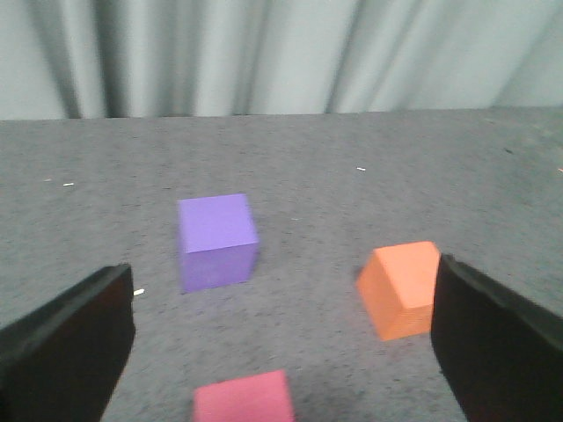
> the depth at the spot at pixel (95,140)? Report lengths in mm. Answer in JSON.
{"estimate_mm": 520}
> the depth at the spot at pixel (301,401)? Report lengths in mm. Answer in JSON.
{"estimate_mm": 342}
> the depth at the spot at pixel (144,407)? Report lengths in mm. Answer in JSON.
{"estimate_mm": 322}
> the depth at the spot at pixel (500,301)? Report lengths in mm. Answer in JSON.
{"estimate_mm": 78}
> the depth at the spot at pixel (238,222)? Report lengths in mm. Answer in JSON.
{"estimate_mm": 384}
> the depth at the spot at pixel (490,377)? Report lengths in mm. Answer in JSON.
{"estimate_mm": 80}
